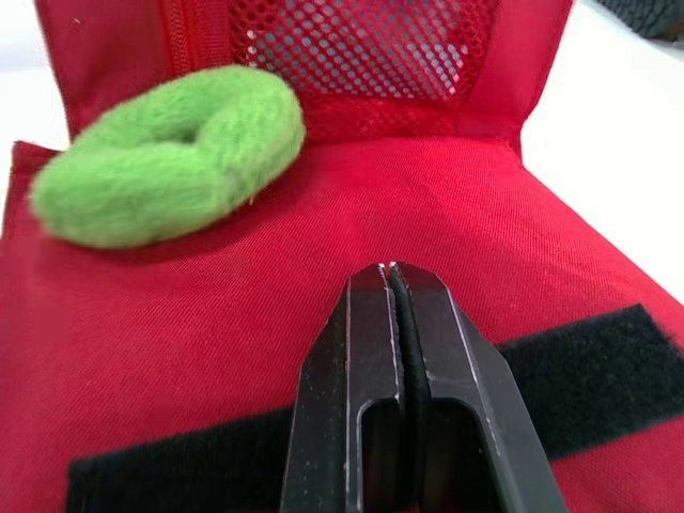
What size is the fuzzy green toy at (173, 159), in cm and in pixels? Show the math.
Physical size ≈ 6.8 cm
Edge pixels: (42, 222), (297, 101)
Apparent size = sqrt((297 - 42)^2 + (222 - 101)^2) = 282 px
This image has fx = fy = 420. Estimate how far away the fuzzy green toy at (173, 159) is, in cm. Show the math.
Depth = focal length * physical size / apparent size = 420 * 6.8 / 282 = 10.1 cm
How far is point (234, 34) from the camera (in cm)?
11.7
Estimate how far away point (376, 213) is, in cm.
11.8
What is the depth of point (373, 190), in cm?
12.5
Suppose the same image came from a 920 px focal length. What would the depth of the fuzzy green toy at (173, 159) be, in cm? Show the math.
Depth = focal length * physical size / apparent size = 920 * 6.8 / 282 = 22.2 cm
